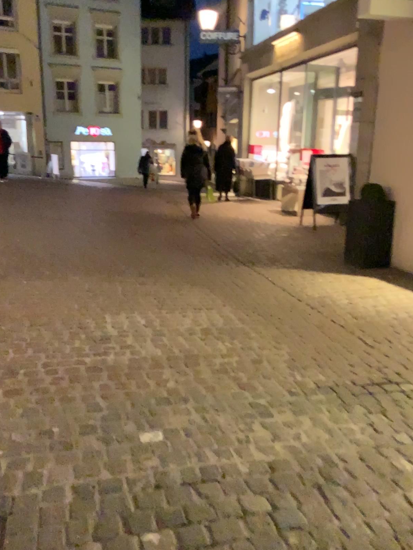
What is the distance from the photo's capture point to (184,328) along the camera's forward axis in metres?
3.78

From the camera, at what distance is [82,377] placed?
293 cm

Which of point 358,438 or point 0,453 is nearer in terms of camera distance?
point 0,453

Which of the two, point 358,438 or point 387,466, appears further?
point 358,438

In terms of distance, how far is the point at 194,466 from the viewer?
214 centimetres

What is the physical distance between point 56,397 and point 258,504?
1225 mm

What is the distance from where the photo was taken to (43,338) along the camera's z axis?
3450 millimetres

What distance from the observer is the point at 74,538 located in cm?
172

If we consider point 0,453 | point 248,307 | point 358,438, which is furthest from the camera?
point 248,307

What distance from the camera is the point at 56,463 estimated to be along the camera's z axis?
212cm

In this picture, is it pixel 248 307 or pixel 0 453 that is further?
pixel 248 307

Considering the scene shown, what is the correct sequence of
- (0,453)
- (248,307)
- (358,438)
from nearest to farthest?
(0,453)
(358,438)
(248,307)

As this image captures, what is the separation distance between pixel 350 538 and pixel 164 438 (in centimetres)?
88

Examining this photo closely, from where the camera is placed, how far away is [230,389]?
9.38 feet

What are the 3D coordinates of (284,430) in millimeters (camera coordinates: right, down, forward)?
(354, 709, 2456)

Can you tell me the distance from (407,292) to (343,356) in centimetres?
179

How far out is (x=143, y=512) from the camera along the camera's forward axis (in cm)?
185

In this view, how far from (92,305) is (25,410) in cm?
164

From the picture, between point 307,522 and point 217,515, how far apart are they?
306 mm

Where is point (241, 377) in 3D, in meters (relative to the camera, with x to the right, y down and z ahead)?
(0.19, 0.57, 3.03)

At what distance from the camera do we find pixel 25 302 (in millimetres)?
4098

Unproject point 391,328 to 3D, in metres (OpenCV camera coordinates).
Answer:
(1.36, 0.39, 3.99)

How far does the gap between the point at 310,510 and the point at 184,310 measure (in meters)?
2.37
